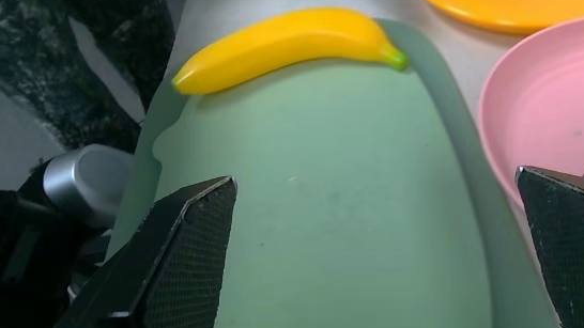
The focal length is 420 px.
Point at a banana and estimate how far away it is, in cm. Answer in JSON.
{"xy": [307, 34], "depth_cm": 29.5}
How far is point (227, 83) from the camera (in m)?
0.30
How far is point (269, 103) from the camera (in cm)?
29.0
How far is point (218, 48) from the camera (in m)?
0.29
